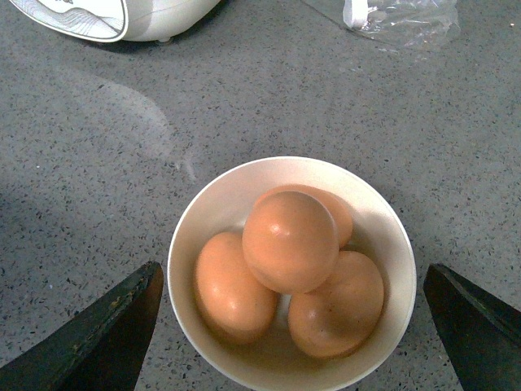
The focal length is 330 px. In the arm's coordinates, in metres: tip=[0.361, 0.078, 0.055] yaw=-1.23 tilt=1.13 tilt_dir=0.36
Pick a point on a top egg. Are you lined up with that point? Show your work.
Top egg: at (291, 241)
Spot straight below the gripper: (281, 331)
Error right in the image ~ 0.003 m
Error up in the image ~ 0.018 m
Image right, in the arm's axes = (cos(yaw), sin(yaw)) = (cos(-1.23), sin(-1.23)) = (0.334, -0.942)
Image up, in the arm's axes = (-sin(yaw), cos(yaw)) = (0.942, 0.334)
Move = error right * image right + error up * image up = 0.003 * (0.334, -0.942) + 0.018 * (0.942, 0.334) = (0.018, 0.003) m
Target = tip + move = (0.361, 0.078) + (0.018, 0.003) = (0.379, 0.081) m
Distance to move = sqrt(0.018**2 + 0.003**2) = 0.018 m
Lined up (within 0.02 m)? 0.018 < 0.02, so yes
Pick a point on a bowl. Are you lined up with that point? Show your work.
Bowl: at (212, 199)
Spot straight below the gripper: (281, 331)
Error right in the image ~ -0.035 m
Error up in the image ~ 0.059 m
Image right, in the arm's axes = (cos(yaw), sin(yaw)) = (cos(-1.23), sin(-1.23)) = (0.334, -0.942)
Image up, in the arm's axes = (-sin(yaw), cos(yaw)) = (0.942, 0.334)
Move = error right * image right + error up * image up = -0.035 * (0.334, -0.942) + 0.059 * (0.942, 0.334) = (0.044, 0.053) m
Target = tip + move = (0.361, 0.078) + (0.044, 0.053) = (0.405, 0.131) m
Distance to move = sqrt(0.044**2 + 0.053**2) = 0.069 m
Lined up (within 0.02 m)? 0.069 >= 0.02, so no
